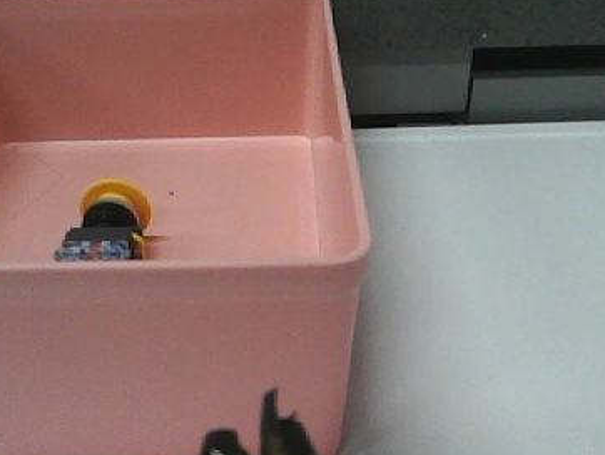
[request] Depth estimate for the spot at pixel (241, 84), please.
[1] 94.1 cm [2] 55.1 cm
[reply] 2
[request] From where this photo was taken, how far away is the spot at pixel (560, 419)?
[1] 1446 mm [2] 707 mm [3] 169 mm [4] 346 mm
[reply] 4
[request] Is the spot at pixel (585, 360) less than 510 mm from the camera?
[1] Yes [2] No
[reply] 1
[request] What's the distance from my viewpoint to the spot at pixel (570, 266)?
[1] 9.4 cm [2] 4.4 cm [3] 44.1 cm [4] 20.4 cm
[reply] 3
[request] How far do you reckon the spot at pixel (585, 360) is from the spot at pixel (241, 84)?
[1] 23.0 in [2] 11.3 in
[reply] 2
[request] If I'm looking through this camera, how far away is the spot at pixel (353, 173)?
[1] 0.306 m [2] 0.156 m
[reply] 1
